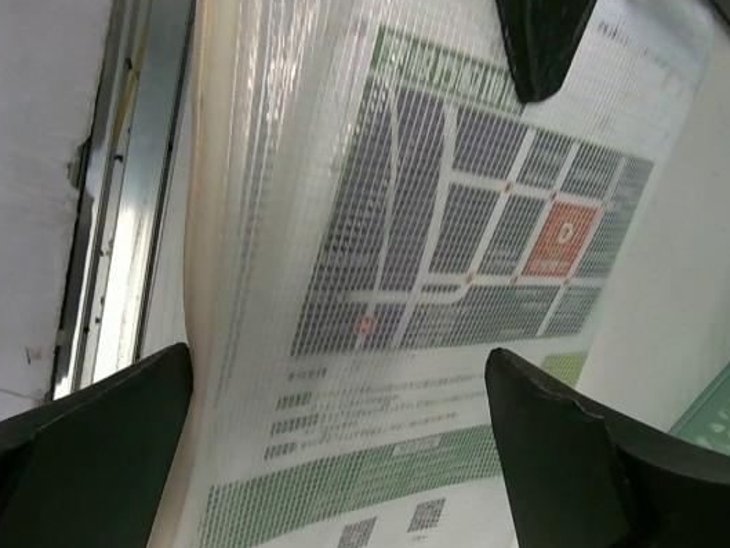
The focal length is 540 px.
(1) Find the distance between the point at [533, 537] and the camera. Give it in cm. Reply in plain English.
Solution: Maybe 10.8 cm.
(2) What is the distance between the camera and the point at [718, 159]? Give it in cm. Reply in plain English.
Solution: Its depth is about 37.7 cm.
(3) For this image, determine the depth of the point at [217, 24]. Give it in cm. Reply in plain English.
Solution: Estimated at 12.5 cm.
